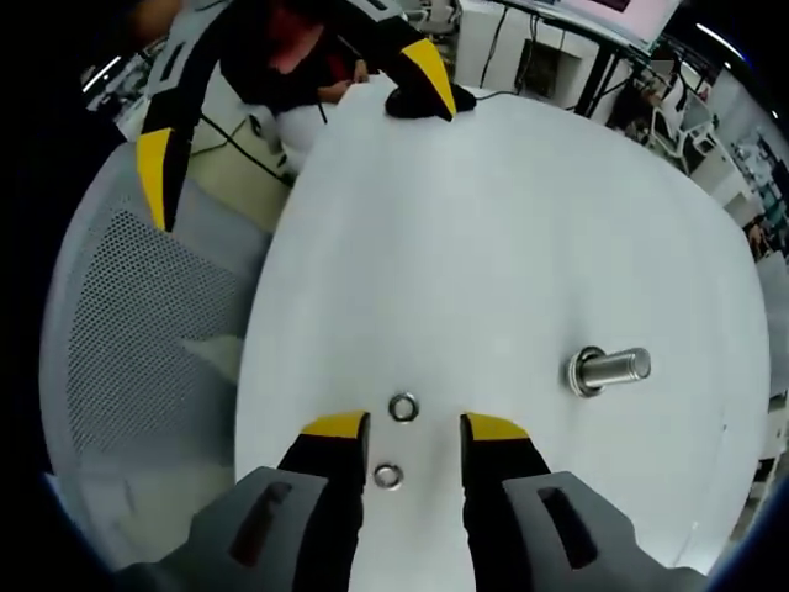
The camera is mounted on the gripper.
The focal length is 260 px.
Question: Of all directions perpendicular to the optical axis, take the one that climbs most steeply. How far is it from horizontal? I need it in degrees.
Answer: 20°

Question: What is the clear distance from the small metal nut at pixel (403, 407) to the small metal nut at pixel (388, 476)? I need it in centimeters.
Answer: 2.7 centimetres

